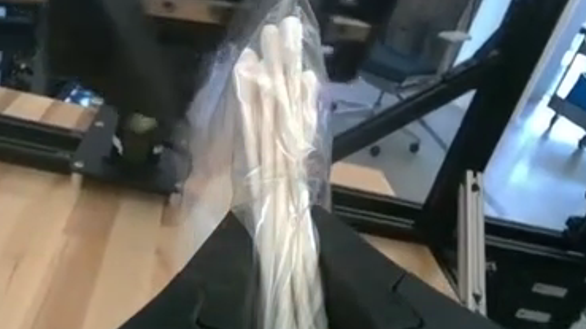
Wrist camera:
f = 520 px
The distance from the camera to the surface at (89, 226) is 479 millimeters.
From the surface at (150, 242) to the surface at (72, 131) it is 201 millimeters.
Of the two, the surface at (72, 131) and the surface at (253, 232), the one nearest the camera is the surface at (253, 232).
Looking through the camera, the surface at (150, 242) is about 486 millimeters away.
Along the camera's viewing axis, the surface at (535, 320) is 706 millimeters out.
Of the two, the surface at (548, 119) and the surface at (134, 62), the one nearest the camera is the surface at (134, 62).
